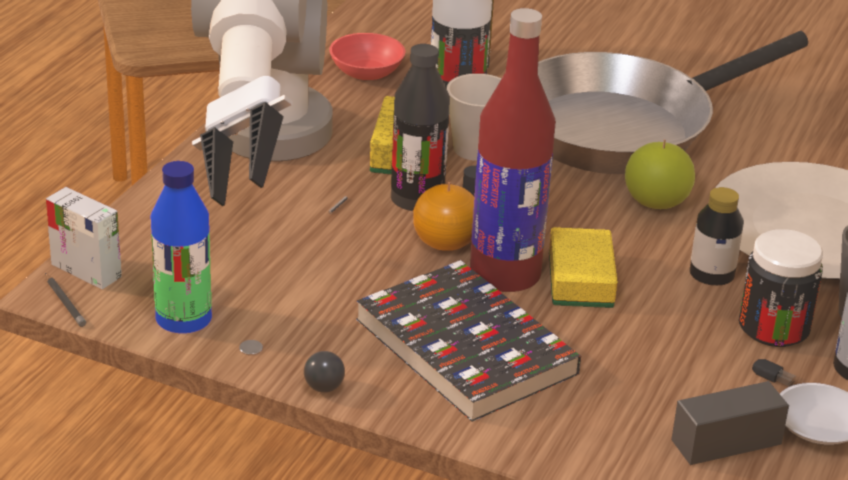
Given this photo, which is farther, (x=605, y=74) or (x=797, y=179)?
(x=605, y=74)

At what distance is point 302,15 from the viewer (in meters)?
1.94

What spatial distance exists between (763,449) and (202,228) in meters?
0.57

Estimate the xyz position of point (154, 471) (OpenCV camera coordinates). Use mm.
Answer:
(-414, 356, 2755)

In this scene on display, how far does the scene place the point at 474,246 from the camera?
6.116 ft

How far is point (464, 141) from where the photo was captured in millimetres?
2070

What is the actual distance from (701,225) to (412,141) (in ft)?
1.06

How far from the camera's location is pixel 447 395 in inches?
67.47

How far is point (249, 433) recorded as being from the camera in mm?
2839

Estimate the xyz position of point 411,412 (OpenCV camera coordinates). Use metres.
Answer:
(-0.012, 0.163, 1.696)

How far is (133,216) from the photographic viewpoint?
6.415ft

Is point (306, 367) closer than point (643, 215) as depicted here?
Yes

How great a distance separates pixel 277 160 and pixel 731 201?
531 mm

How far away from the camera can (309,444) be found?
282.3 cm

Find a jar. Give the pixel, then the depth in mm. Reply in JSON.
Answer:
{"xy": [781, 288], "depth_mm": 1761}

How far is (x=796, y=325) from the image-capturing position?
1788 millimetres

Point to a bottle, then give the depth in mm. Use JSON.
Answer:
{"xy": [181, 253], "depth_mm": 1730}

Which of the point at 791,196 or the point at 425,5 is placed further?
the point at 425,5

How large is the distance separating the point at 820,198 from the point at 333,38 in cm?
67.0
